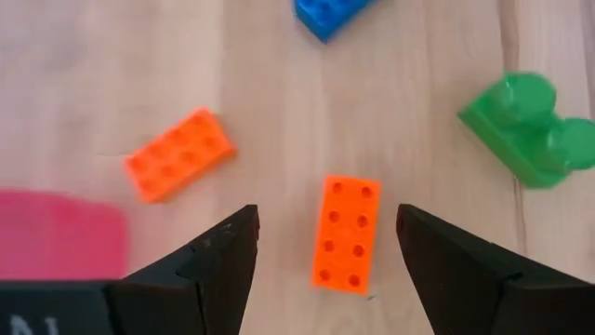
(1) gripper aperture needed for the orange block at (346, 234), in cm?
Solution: about 3.2 centimetres
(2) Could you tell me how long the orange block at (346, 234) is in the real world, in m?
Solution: about 0.063 metres
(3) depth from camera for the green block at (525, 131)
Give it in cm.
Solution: about 16.0 centimetres
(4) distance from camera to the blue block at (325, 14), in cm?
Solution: about 18.7 centimetres
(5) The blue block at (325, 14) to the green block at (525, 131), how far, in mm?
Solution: about 133 millimetres
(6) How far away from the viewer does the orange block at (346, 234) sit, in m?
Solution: about 0.168 metres
